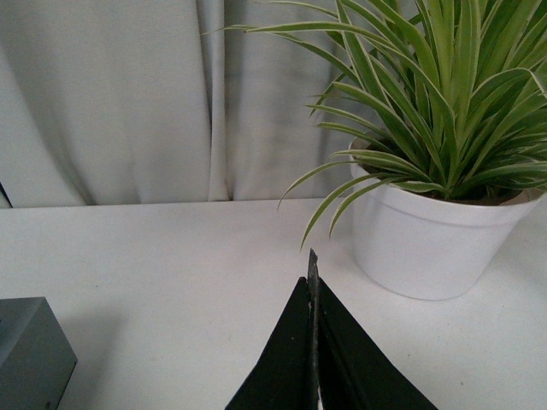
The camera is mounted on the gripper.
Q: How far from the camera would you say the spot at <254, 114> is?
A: Approximately 0.432 meters.
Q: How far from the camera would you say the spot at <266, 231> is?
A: Approximately 0.459 meters.
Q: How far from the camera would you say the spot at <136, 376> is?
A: Approximately 0.282 meters.
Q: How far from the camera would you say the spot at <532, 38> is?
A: Approximately 0.234 meters.
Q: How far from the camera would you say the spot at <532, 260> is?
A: Approximately 0.411 meters.
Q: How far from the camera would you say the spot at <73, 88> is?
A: Approximately 0.399 meters.
